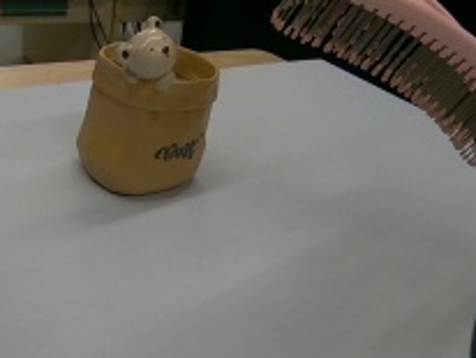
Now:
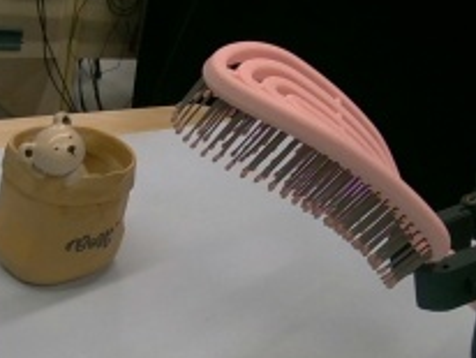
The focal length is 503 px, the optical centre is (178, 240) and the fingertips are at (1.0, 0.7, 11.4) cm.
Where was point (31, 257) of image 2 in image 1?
[121, 166]
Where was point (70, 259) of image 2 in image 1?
[158, 168]
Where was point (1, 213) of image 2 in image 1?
[90, 126]
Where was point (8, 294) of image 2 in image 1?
[97, 202]
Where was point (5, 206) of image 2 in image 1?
[96, 118]
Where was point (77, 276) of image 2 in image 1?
[163, 187]
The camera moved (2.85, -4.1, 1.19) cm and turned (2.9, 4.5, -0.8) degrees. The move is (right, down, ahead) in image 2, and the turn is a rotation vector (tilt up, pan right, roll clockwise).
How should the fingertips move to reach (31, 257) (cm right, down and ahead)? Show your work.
Same point in image 1: (121, 166)
Lens distortion: small
With the camera's turn undone = (121, 166) rotated by (-2.9, -4.5, 0.8) degrees = (82, 190)
Disparity in y = 190 - 257 = -67 px
Pixels from centre = 190 - 240 = -50 px
Depth = (focal length * move down - pixels from centre * move ahead) / disparity = (503 * (-4.1) - (-50) * 1.19) / (-67) = (-2062.3 - (-59.5)) / (-67) = -2002.8 / (-67) = 29.9 cm
Right of the camera = (x - centre x) * depth / focal length = (31 - 178) * 29.9 / 503 = -8.7 cm
Down from the camera = (y - centre y) * depth / focal length = (257 - 240) * 29.9 / 503 = 1.0 cm
Offset = (right, down, depth) - fingertips = (-8.7, 1.0, 29.9) - (1.0, 0.7, 11.4) = (-9.7, 0.3, 18.5) cm
Between the fingers? no
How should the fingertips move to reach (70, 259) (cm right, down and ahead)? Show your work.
Same point in image 1: (158, 168)
Lens distortion: small
With the camera's turn undone = (158, 168) rotated by (-2.9, -4.5, 0.8) degrees = (119, 193)
Disparity in y = 193 - 259 = -66 px
Pixels from centre = 193 - 240 = -47 px
Depth = (focal length * move down - pixels from centre * move ahead) / disparity = (503 * (-4.1) - (-47) * 1.19) / (-66) = (-2062.3 - (-55.93)) / (-66) = -2006.37 / (-66) = 30.4 cm
Right of the camera = (x - centre x) * depth / focal length = (70 - 178) * 30.4 / 503 = -6.5 cm
Down from the camera = (y - centre y) * depth / focal length = (259 - 240) * 30.4 / 503 = 1.1 cm
Offset = (right, down, depth) - fingertips = (-6.5, 1.1, 30.4) - (1.0, 0.7, 11.4) = (-7.5, 0.4, 19.0) cm
Between the fingers? no
